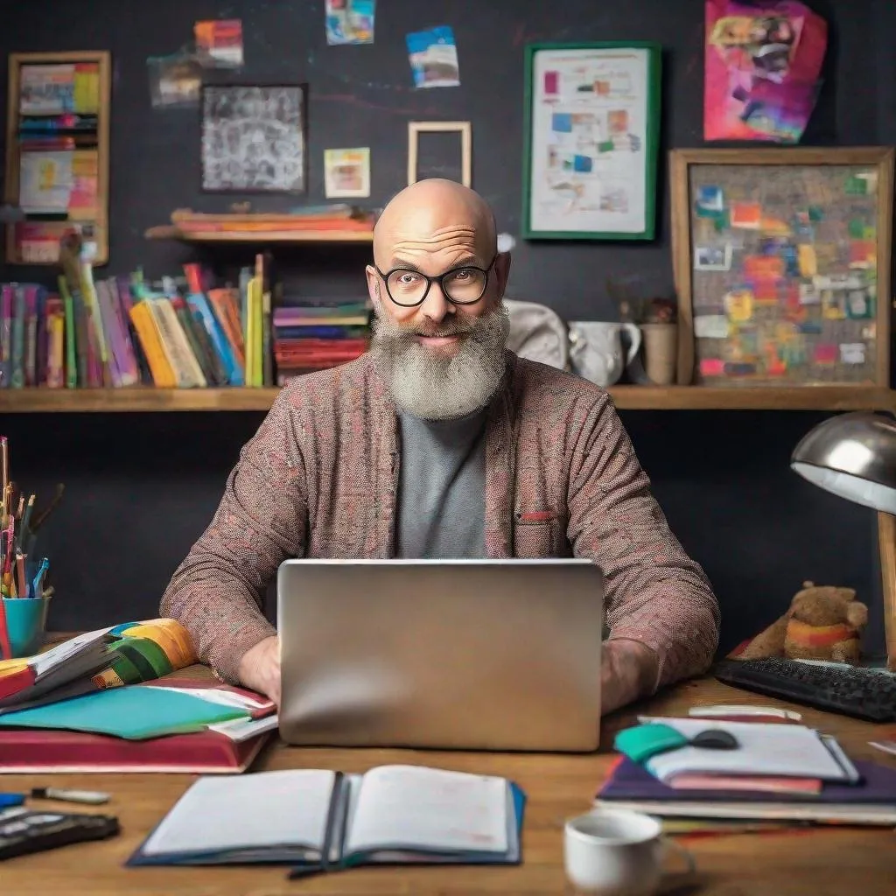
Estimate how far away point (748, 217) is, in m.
2.943
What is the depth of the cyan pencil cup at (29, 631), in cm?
161.2
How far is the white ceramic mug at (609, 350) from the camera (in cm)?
276.8
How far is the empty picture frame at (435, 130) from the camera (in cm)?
298.8
